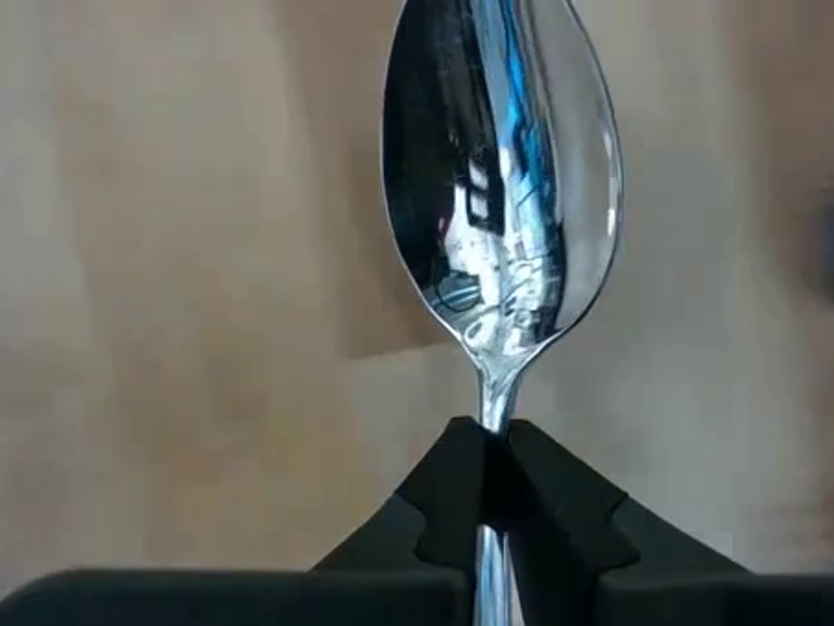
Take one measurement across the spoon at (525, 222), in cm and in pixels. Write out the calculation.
Real span ≈ 3.8 cm
Opposite edges: (392, 222), (619, 222)
Span in the image = 619 − 392 = 227 px
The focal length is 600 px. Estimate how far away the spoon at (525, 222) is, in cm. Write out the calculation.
Depth = focal length × real span / span in the image = 600 × 3.8 / 227 = 10.0 cm
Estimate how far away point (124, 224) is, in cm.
11.1
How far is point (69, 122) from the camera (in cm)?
10.9
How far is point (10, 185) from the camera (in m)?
0.107
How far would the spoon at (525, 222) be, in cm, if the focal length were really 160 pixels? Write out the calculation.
Depth = focal length × real span / span in the image = 160 × 3.8 / 227 = 2.7 cm
